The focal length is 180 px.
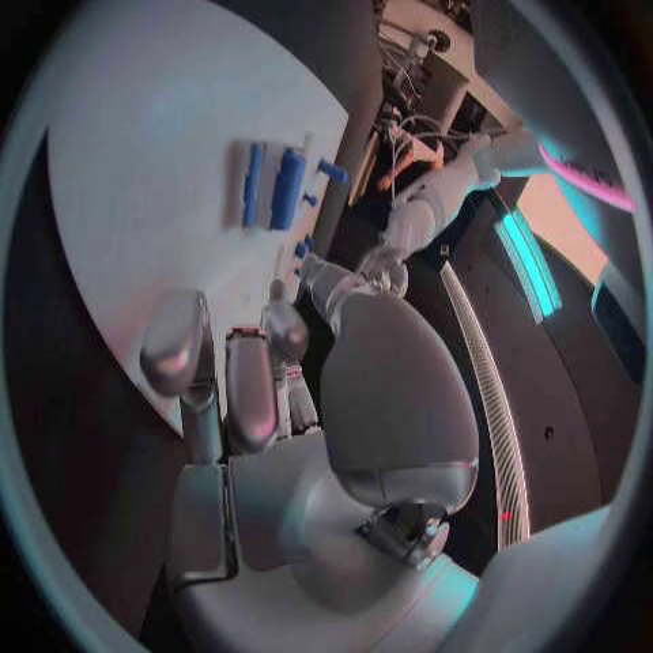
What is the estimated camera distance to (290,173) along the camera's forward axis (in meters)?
0.135

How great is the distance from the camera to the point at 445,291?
2161mm

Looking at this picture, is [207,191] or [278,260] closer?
[207,191]

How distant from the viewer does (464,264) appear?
1970mm

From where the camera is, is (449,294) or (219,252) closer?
(219,252)

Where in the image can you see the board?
(151, 151)

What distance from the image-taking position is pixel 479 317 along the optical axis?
1595mm

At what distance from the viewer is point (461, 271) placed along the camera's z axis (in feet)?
6.566

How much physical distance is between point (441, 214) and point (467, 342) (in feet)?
6.280

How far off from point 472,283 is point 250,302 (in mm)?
2524

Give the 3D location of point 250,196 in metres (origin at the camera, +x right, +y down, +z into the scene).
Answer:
(-0.053, -0.078, 0.119)

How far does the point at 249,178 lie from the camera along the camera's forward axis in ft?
0.363

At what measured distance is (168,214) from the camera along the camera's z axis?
2.88 inches

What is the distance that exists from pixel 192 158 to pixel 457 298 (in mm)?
2642

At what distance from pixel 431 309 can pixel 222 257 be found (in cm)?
203.1

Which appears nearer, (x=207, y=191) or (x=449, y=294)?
(x=207, y=191)

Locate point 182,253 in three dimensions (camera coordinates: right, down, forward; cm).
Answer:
(-9.1, -3.8, 9.6)

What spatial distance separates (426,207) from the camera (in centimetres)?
32.4
